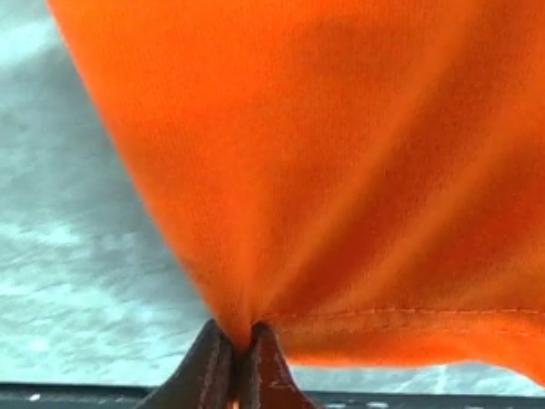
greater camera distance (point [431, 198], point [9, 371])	point [9, 371]
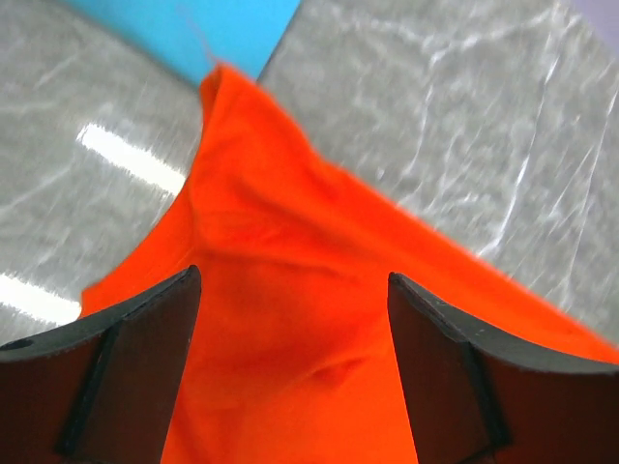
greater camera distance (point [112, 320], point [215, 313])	point [215, 313]
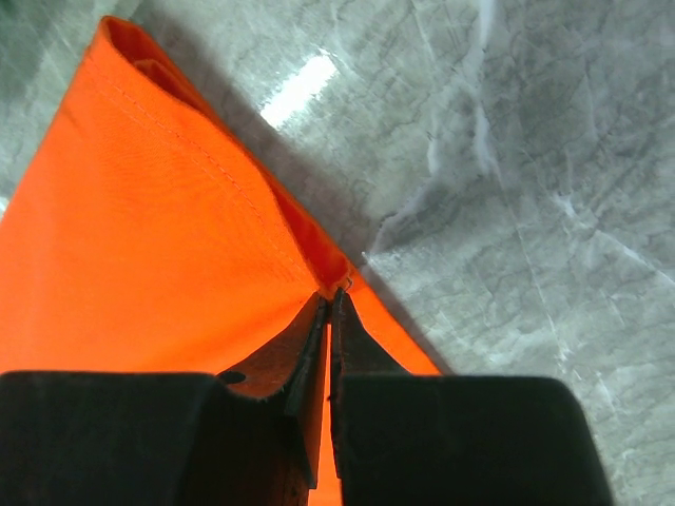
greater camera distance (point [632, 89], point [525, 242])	point [525, 242]
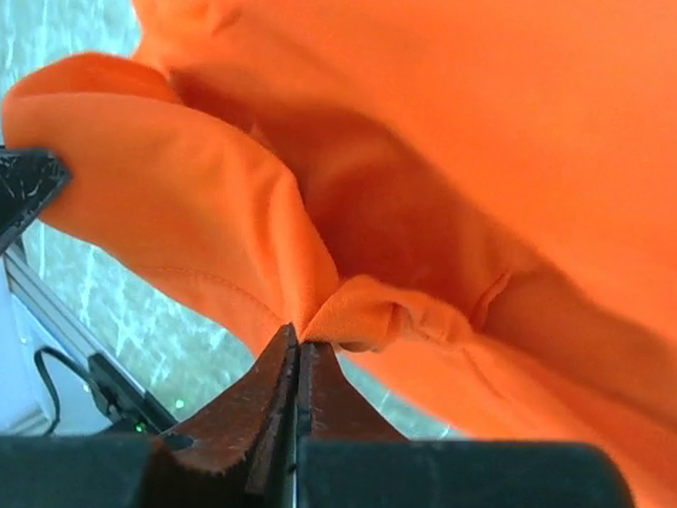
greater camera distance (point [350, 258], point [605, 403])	point [350, 258]
